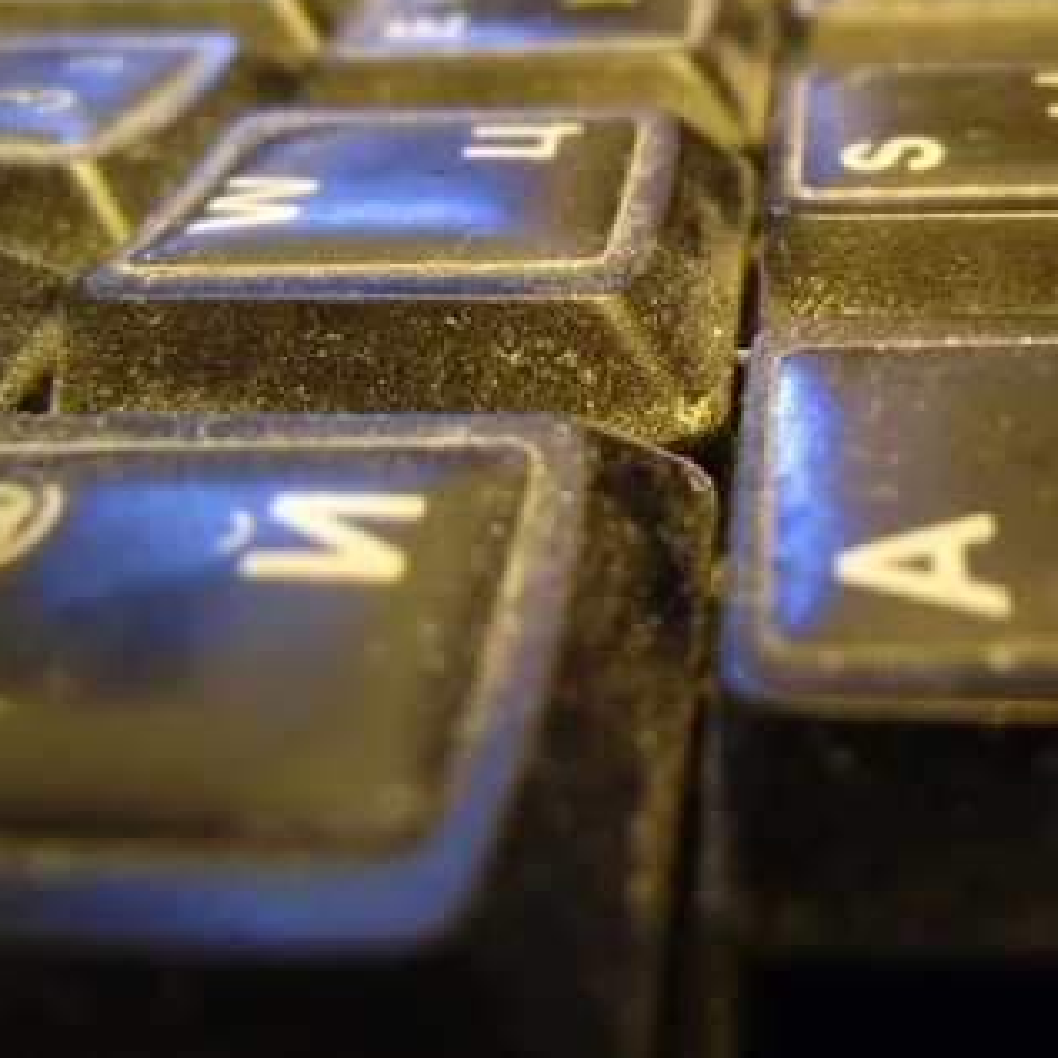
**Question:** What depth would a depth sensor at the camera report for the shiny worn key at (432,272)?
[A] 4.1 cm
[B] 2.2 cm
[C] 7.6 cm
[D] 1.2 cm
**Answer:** A

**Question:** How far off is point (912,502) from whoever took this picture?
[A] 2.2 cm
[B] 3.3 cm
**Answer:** B

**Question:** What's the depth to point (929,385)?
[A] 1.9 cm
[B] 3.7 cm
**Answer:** B

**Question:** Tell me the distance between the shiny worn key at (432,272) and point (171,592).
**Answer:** 1.2 cm

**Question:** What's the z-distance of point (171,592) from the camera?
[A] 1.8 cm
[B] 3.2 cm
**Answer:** B

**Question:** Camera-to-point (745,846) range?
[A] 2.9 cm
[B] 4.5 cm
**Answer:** A

